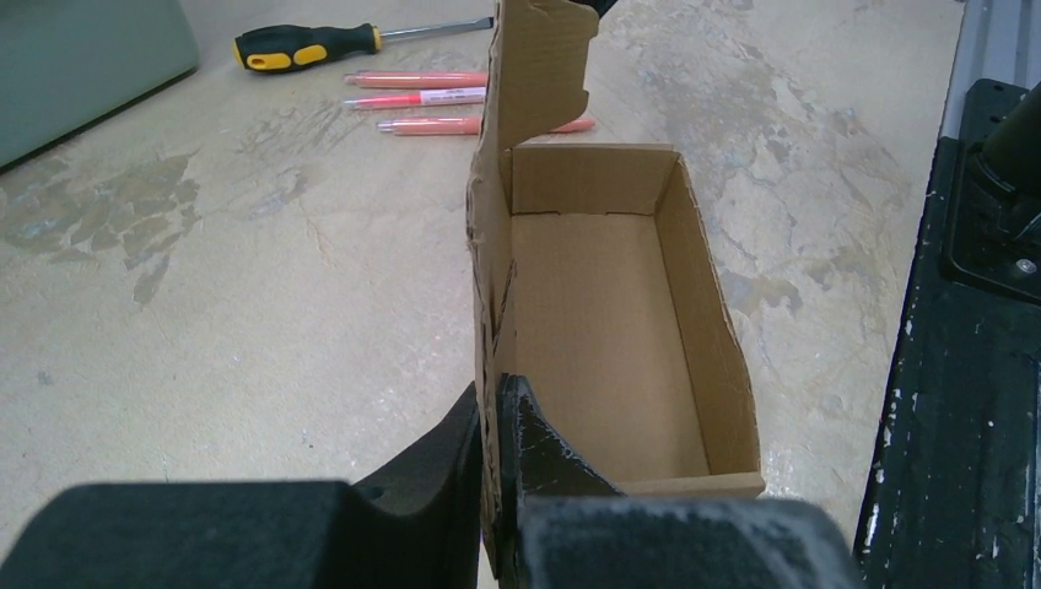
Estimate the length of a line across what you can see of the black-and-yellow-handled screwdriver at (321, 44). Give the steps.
Actual span ≈ 16.7 cm
Edge pixels: (235, 53), (461, 32)
Apparent span = √((461 - 235)² + (53 - 32)²) = 227 px
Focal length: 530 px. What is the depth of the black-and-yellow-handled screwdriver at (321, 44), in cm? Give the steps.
Depth = focal length · actual span / apparent span = 530 · 16.7 / 227 = 39.0 cm
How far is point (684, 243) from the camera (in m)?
0.28
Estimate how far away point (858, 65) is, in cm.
41.3
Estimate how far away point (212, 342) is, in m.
0.27
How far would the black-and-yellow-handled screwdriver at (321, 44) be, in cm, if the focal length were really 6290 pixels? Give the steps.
Depth = focal length · actual span / apparent span = 6290 · 16.7 / 227 = 462.7 cm
